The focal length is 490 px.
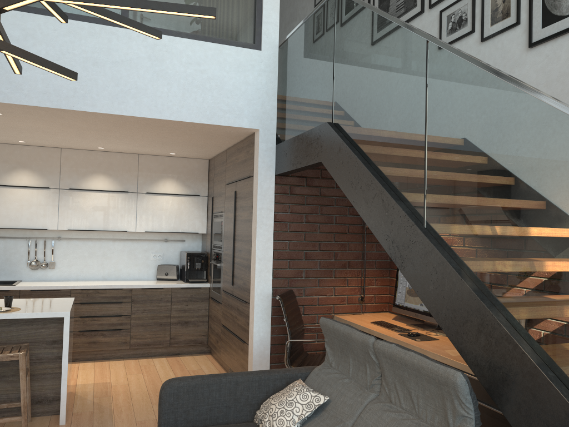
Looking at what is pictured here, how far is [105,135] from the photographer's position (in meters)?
4.83

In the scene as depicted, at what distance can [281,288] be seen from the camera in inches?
173

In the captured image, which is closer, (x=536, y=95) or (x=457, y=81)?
(x=536, y=95)

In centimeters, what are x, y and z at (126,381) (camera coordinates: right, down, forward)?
(-155, 164, 483)

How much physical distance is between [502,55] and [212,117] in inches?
90.3

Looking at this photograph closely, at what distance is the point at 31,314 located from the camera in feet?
12.0

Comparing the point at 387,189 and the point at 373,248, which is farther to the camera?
the point at 373,248

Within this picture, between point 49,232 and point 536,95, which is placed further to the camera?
point 49,232

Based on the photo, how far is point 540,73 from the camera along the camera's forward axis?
126 inches

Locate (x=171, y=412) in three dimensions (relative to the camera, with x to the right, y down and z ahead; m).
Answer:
(-0.63, 1.11, 2.74)

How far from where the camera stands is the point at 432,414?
2.08m

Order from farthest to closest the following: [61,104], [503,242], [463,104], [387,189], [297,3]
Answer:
[297,3], [61,104], [387,189], [463,104], [503,242]

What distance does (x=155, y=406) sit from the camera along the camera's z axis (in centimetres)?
417

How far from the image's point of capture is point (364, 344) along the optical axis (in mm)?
2536

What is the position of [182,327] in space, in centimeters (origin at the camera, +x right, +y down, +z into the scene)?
(-121, 136, 585)

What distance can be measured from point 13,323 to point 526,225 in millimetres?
3693

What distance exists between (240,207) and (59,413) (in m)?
2.32

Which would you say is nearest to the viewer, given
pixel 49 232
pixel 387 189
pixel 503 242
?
pixel 503 242

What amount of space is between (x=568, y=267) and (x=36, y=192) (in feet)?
17.9

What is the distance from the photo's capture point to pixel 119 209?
588 centimetres

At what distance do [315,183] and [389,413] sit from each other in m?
2.56

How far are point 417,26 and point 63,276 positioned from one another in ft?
15.8

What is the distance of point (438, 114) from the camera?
235cm
